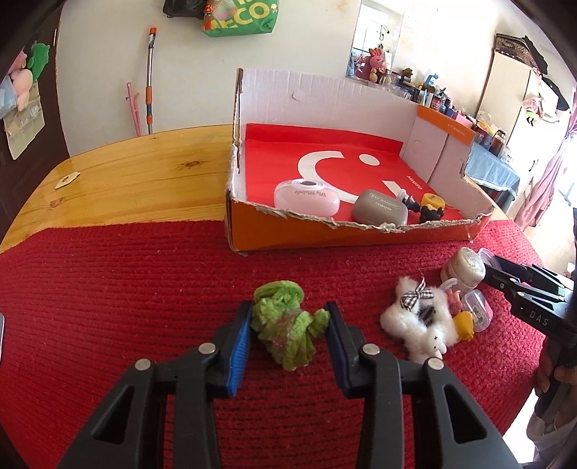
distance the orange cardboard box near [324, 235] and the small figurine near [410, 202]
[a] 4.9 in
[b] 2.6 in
a

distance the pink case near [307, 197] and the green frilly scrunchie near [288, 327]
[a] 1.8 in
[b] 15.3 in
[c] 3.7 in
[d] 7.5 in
c

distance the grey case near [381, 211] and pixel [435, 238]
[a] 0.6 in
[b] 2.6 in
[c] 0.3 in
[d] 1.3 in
b

